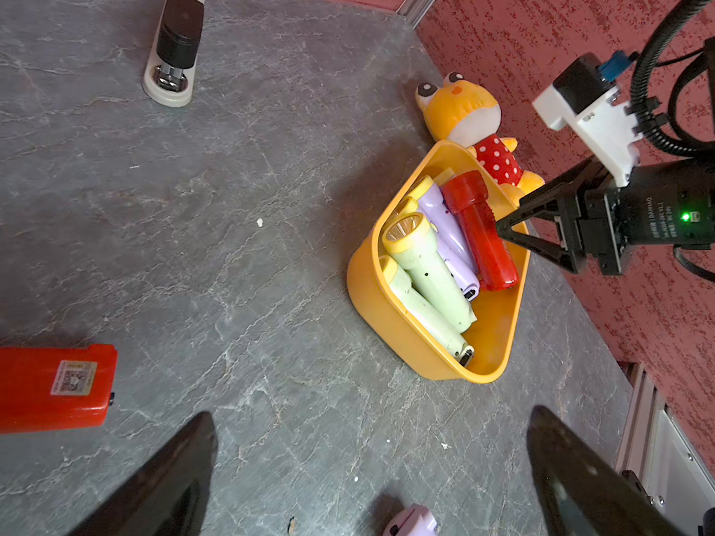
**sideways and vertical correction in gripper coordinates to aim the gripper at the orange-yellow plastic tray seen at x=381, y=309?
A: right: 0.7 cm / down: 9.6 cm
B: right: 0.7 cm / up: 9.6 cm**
A

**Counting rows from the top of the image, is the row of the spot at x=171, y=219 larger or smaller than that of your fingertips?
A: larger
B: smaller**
B

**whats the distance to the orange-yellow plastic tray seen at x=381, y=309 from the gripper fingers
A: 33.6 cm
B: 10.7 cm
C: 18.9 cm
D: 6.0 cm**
C

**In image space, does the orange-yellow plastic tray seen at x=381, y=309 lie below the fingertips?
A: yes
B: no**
B

